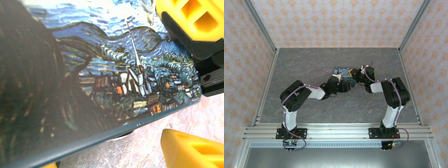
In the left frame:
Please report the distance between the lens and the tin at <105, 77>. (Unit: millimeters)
45 mm
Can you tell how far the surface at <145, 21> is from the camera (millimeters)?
71 mm
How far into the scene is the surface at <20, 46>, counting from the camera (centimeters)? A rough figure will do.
3 cm
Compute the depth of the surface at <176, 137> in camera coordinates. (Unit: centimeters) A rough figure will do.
8 cm
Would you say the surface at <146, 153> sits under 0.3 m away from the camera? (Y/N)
Y
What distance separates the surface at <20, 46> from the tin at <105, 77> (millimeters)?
24 mm
